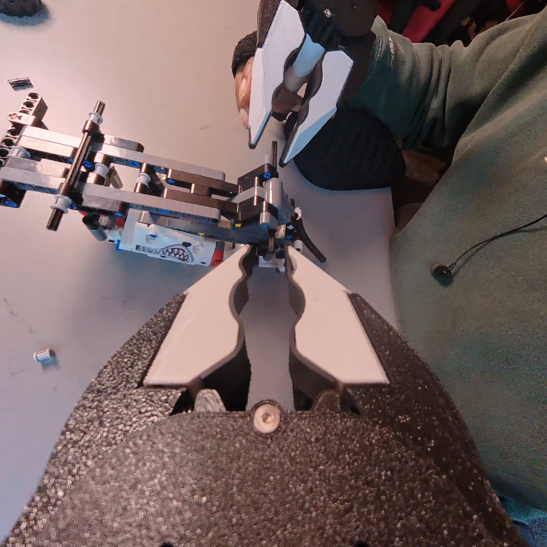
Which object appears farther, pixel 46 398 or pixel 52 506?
pixel 46 398

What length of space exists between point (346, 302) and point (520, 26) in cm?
42.7

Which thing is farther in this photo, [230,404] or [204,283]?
[230,404]

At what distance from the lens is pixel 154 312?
0.19 metres

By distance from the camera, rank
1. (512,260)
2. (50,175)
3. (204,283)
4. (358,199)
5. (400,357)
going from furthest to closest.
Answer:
(358,199) > (512,260) > (50,175) > (204,283) > (400,357)

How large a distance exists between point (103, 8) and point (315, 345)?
446mm

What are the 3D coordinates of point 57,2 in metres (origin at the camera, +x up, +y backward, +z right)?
(0.300, -0.254, -0.240)

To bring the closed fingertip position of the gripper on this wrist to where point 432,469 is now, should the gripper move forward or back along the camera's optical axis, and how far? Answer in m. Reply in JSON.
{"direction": "back", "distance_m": 0.108}

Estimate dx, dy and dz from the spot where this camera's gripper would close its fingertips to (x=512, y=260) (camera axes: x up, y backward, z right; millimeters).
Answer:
(-4, -32, 193)

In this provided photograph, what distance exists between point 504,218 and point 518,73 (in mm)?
164

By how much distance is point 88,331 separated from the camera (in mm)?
170

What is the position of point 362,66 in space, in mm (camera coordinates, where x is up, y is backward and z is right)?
(171, -189, 74)

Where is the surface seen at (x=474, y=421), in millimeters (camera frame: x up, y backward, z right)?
(-126, -194, 170)

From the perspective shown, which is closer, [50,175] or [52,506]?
[52,506]

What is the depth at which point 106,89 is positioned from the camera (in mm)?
240

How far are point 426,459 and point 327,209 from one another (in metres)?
0.27

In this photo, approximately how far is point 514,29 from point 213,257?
433mm

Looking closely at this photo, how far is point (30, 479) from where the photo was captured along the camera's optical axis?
5.43 inches

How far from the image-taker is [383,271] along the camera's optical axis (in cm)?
28.4

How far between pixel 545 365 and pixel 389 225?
20.5cm

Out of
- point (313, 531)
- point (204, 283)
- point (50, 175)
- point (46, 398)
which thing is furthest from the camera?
point (46, 398)

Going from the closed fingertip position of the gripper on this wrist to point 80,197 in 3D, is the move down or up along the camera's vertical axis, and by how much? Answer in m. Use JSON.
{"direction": "up", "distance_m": 0.029}

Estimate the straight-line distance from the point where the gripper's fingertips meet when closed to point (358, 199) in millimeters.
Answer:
214

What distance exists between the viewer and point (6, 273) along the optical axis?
0.544ft

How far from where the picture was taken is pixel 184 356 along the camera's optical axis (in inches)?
2.77

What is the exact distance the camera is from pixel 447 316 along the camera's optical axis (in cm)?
21.3

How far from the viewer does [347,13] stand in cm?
17.7
